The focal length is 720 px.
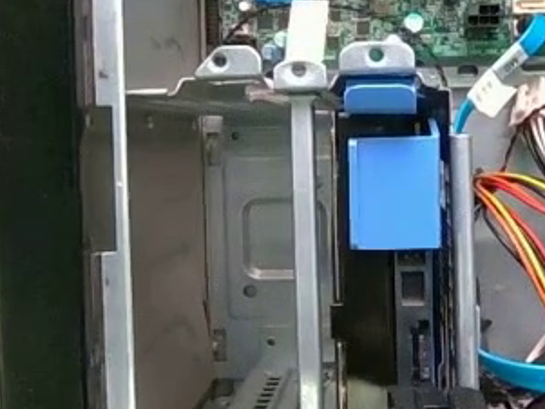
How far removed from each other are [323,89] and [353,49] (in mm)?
12

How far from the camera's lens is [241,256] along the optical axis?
0.332 meters

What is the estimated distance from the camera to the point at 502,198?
301mm

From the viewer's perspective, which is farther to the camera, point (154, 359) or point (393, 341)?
point (154, 359)

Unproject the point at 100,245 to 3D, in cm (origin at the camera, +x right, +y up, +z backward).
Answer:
(-3.7, -0.9, -16.6)

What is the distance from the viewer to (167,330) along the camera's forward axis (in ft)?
0.876

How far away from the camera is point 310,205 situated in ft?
0.561

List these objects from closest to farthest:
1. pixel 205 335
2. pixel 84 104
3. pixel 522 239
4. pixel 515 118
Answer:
pixel 84 104, pixel 522 239, pixel 515 118, pixel 205 335

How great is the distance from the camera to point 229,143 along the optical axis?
0.328m

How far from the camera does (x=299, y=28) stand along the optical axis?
0.245m

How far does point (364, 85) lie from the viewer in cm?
15.8

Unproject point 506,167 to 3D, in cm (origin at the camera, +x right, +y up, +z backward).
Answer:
(10.2, 1.6, -30.3)

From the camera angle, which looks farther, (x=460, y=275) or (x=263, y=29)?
(x=263, y=29)

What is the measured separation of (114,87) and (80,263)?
38 millimetres

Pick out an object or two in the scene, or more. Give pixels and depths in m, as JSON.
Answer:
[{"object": "disk", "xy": [395, 189], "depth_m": 0.165}]

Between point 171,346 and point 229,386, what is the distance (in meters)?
0.072

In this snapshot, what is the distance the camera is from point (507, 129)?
300 mm
